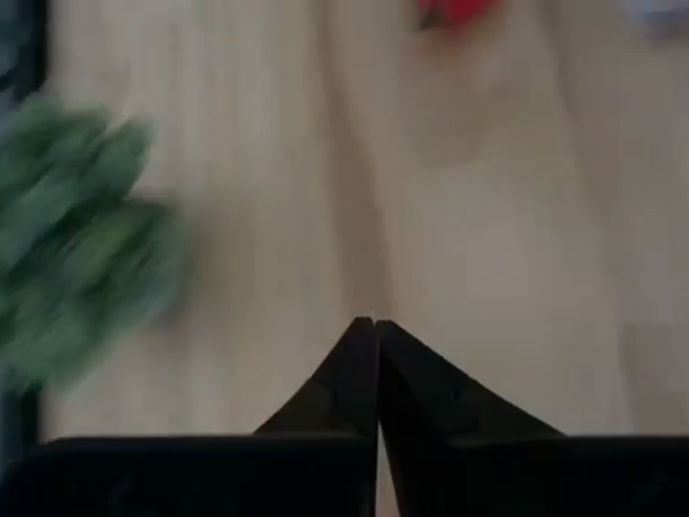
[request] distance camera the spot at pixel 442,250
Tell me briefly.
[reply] Approximately 10.4 inches.
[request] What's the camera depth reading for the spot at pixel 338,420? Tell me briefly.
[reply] 2.4 inches from the camera.
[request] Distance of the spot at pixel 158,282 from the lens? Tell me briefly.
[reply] Estimated at 9.9 inches.
